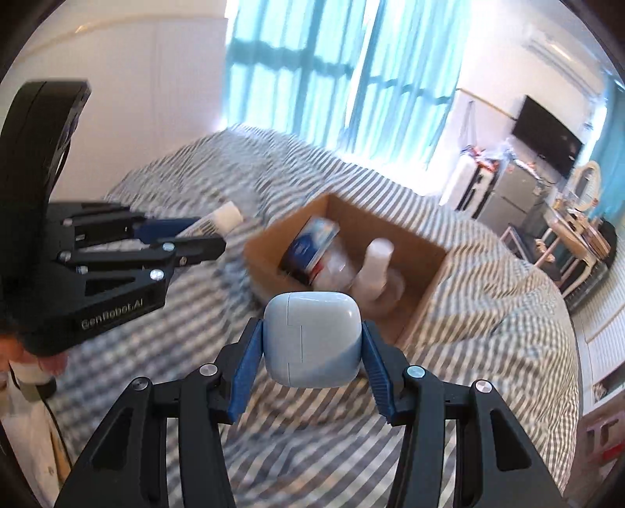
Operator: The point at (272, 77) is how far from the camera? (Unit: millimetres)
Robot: 1030
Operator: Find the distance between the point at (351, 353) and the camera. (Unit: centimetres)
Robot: 11
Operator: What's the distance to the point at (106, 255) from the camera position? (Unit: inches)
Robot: 3
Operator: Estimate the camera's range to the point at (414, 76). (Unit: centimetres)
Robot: 158
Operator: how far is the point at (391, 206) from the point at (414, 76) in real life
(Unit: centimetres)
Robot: 203
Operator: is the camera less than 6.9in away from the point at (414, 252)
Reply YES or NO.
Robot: NO
